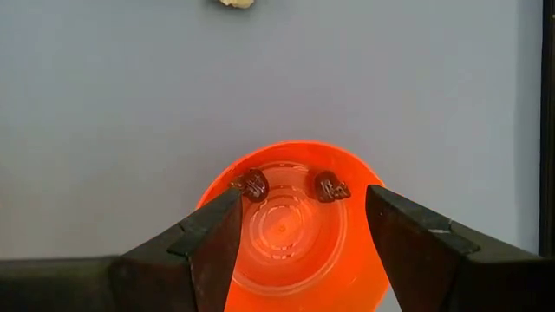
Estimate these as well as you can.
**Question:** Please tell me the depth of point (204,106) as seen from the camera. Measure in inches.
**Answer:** 6.9 in

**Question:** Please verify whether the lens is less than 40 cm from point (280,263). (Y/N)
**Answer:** Y

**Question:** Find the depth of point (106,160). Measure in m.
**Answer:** 0.166 m

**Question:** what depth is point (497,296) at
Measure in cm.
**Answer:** 5.1 cm

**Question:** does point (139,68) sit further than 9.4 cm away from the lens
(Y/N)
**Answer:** Y

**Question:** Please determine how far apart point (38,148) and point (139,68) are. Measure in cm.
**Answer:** 7.2 cm

